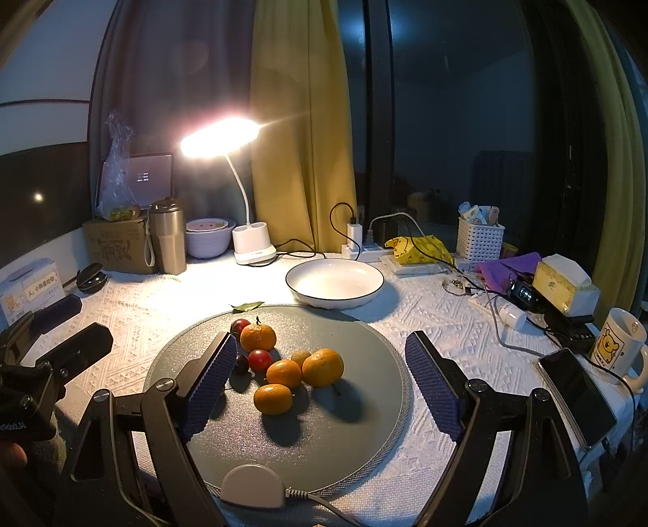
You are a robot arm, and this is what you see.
Taking 30 cm as the threshold, is the spot at x=334, y=272 beyond it from the camera? (Y/N)

Y

Taking 120 cm as the threshold, is the spot at x=512, y=195 beyond it from the camera? (Y/N)

N

Taking 20 cm as the threshold, is the spot at x=271, y=303 beyond it from the camera? (Y/N)

Y

Taking 30 cm as the threshold, is the spot at x=425, y=176 beyond it from the camera? (Y/N)

Y

Taking 100 cm as the threshold, is the spot at x=396, y=128 beyond it from the camera? (Y/N)

N

Taking 30 cm as the threshold, is the spot at x=503, y=148 beyond it from the camera? (Y/N)

Y

